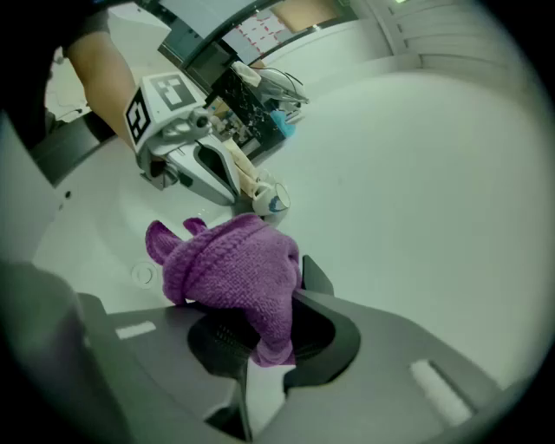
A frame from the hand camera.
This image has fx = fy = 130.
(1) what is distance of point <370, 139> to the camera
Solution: Approximately 34.5 centimetres
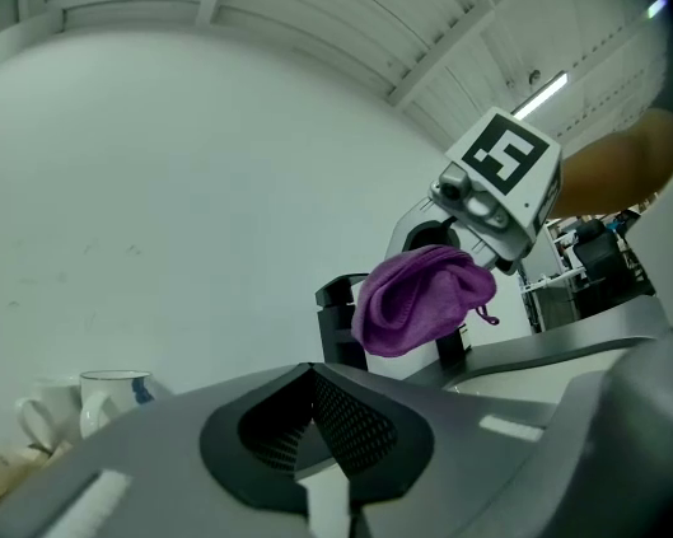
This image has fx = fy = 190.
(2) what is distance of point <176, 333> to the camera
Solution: Approximately 17.9 centimetres
